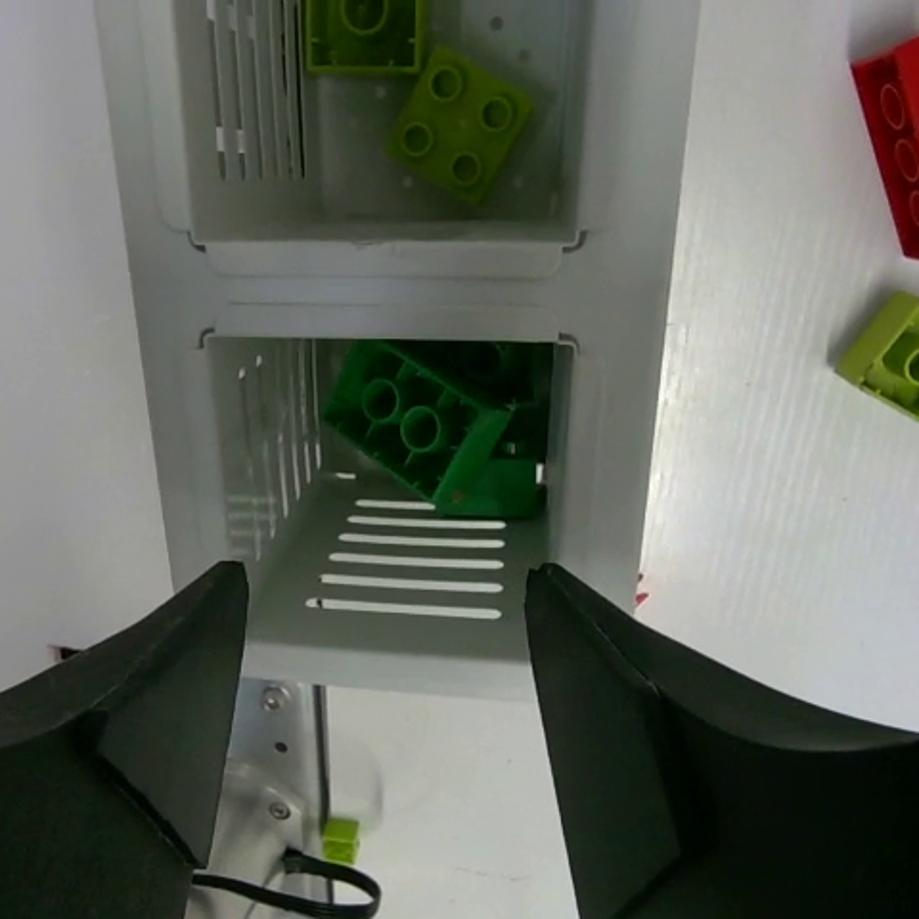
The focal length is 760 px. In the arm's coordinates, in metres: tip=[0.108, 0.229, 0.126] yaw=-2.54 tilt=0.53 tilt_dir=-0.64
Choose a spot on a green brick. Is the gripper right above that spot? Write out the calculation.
Green brick: pixel (918, 358)
Going straight down, the gripper lands at: (433, 454)
Offset right in the picture ≈ 0.148 m
Offset up in the picture ≈ 0.021 m
Picture right, in the arm's axes = (cos(yaw), sin(yaw)) = (cos(-2.54), sin(-2.54)) = (-0.824, -0.566)
Picture up, in the arm's axes = (-sin(yaw), cos(yaw)) = (0.566, -0.824)
Move = offset right * picture right + offset up * picture up = 0.148 * (-0.824, -0.566) + 0.021 * (0.566, -0.824) = (-0.110, -0.101) m
Target = tip + move = (0.108, 0.229) + (-0.110, -0.101) = (-0.002, 0.128) m
Length of the move = sqrt((-0.110)^2 + (-0.101)^2) = 0.149 m
Lined up (within 0.02 m)? 0.149 >= 0.02, so no
